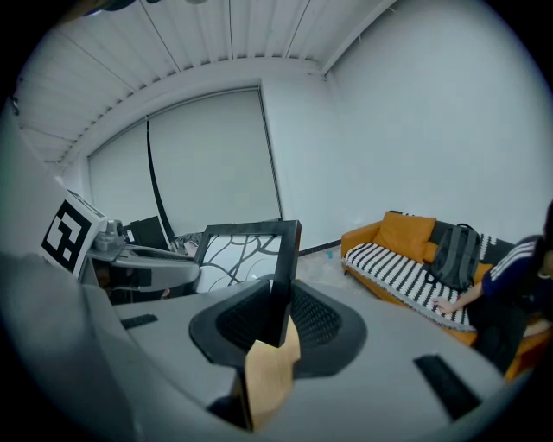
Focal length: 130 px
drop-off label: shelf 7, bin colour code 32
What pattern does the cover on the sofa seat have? Black and white stripes
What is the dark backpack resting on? The sofa
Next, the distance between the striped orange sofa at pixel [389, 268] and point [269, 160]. Somewhere around 173 centimetres.
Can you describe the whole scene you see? A wide fisheye view shows a white-walled room with large covered windows and a ridged ceiling. A person sits at the right on an orange sofa with a striped cover, and a black-and-white square marker is on the left. Dark gripper fingers reach in from the bottom, near a tan object and a panel with a dark frame.
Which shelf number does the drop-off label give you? Shelf 7
